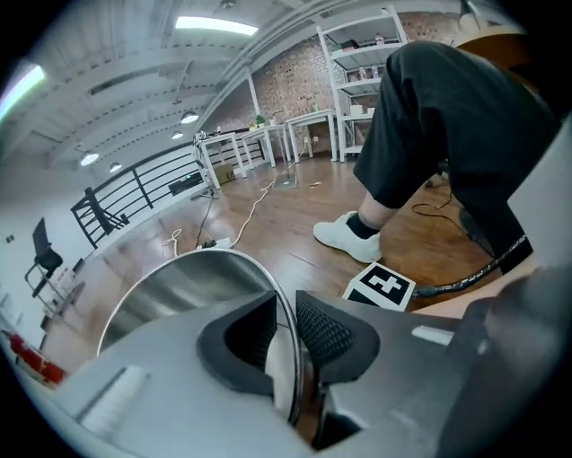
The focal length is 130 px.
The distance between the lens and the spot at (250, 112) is 287 cm.
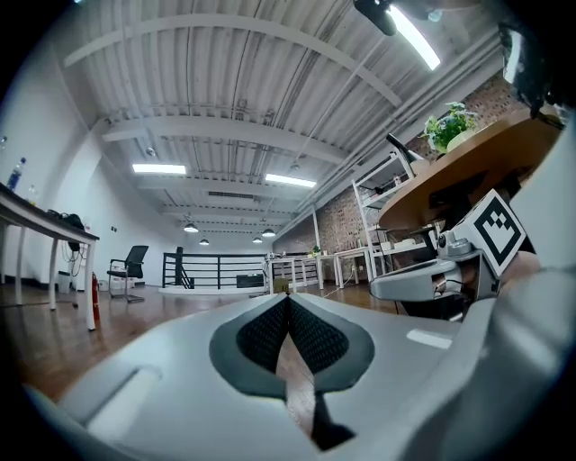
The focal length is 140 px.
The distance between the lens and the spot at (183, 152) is 235 cm.
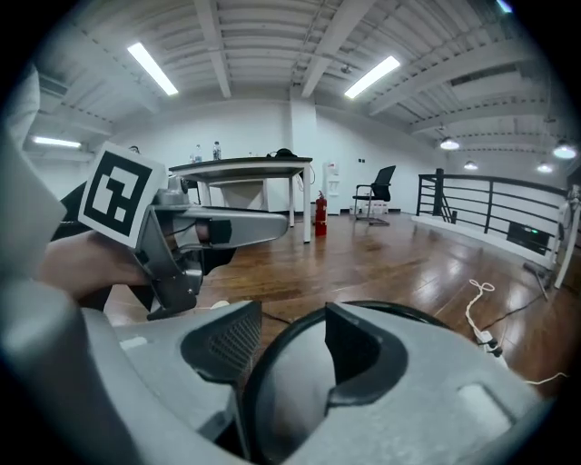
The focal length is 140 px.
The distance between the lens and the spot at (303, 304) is 53 cm.
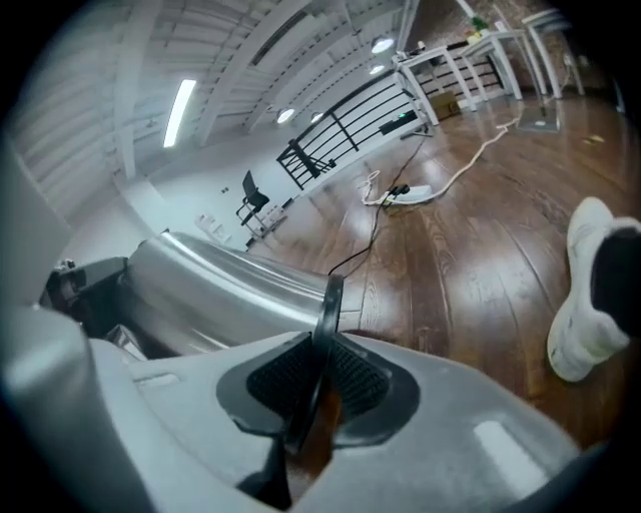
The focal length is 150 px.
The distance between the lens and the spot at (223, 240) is 259 cm.
